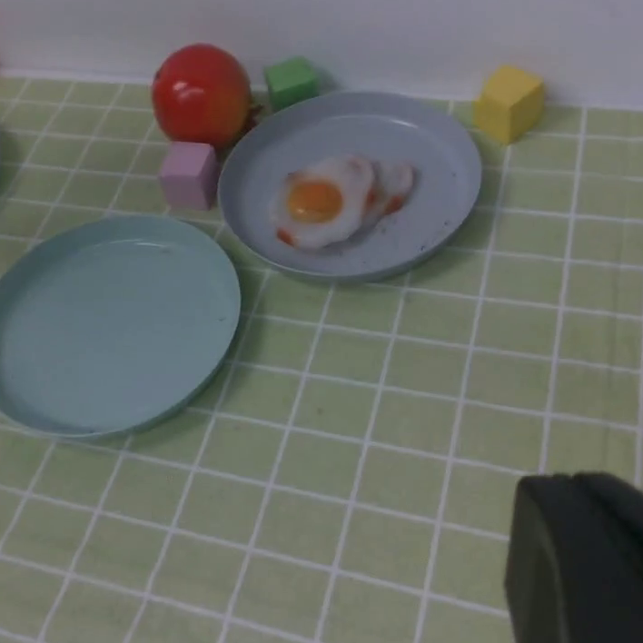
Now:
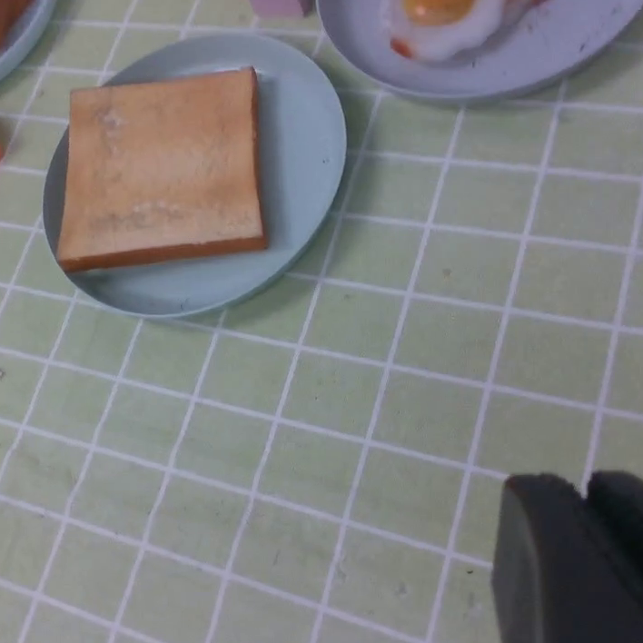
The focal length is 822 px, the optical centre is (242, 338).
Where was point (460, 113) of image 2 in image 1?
[331, 289]
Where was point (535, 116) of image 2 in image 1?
[387, 296]
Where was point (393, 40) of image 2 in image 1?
[279, 231]
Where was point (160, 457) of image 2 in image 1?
[61, 563]
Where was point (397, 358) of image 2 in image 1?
[277, 479]
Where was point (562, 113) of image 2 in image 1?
[407, 294]
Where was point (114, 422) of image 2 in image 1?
[20, 533]
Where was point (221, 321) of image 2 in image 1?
[126, 446]
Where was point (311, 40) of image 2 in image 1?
[213, 227]
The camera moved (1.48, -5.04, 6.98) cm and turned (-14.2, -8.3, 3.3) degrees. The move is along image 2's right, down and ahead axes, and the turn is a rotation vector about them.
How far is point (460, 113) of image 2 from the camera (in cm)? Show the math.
In image 1: (331, 289)
Lens distortion: small
Without the rotation = (331, 289) rotated by (14.2, 8.3, -3.3) degrees = (453, 63)
Shift in y = 63 - 113 = -50 px
Pixels from centre = 63 - 338 = -275 px
Depth = (focal length × move down - pixels from centre × move ahead) / shift = (822 × (-5.04) - (-275) × 6.98) / (-50) = (-4142.88 - (-1919.5)) / (-50) = -2223.38 / (-50) = 44.5 cm
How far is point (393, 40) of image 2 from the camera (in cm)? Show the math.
In image 1: (279, 231)
Lens distortion: small
Without the rotation = (279, 231) rotated by (14.2, 8.3, -3.3) degrees = (394, 2)
Shift in y = 2 - 40 = -38 px
Pixels from centre = 2 - 338 = -336 px
Depth = (focal length × move down - pixels from centre × move ahead) / shift = (822 × (-5.04) - (-336) × 6.98) / (-38) = (-4142.88 - (-2345.28)) / (-38) = -1797.6 / (-38) = 47.3 cm
